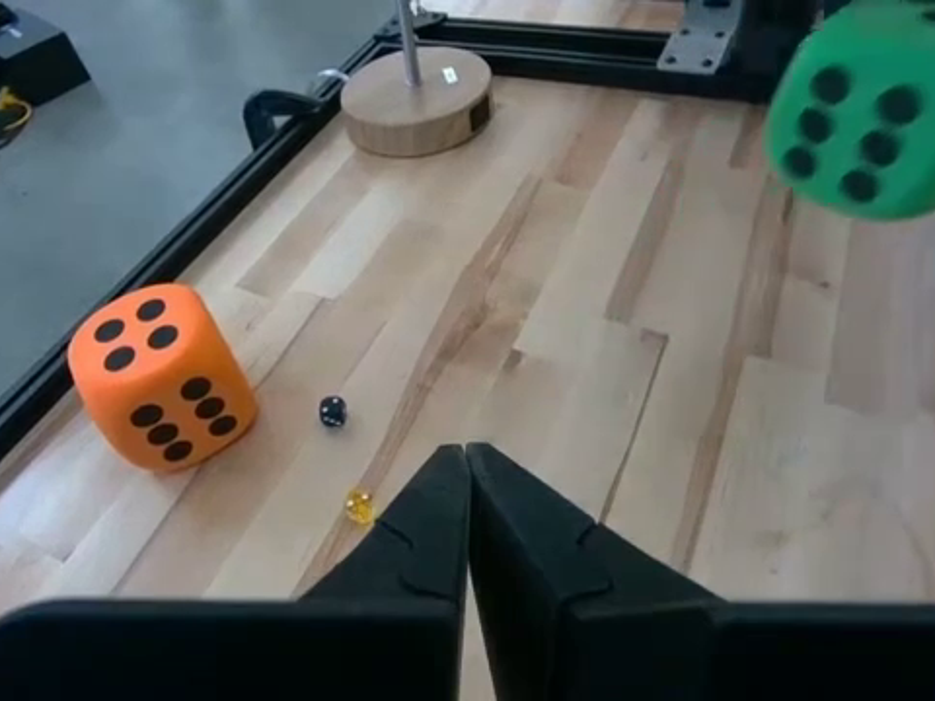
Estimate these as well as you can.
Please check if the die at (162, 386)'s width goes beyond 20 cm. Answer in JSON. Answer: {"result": false}
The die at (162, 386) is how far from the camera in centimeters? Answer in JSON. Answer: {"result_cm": 33.2}
